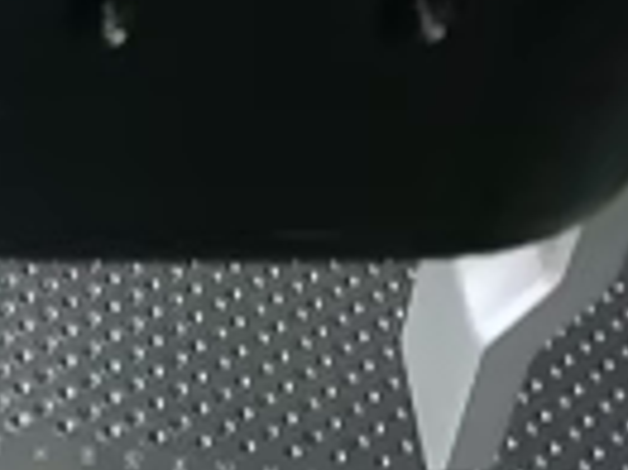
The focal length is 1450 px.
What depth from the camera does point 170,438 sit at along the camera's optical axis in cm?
61.9

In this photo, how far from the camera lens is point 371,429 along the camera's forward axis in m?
0.657

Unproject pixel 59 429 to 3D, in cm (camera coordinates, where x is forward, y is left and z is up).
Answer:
(60.8, 10.6, -8.2)

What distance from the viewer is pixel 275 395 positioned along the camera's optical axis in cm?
65.7

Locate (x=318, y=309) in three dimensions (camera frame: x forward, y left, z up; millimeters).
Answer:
(713, -3, -36)

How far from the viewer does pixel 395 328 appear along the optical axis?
713mm

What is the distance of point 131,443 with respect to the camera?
611 millimetres

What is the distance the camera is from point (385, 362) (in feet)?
2.270

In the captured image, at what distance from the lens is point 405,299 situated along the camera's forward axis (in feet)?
2.399

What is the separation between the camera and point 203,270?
71.3cm

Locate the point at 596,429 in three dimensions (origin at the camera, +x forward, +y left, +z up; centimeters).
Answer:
(69.4, -12.8, -9.0)

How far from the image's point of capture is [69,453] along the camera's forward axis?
0.597 meters
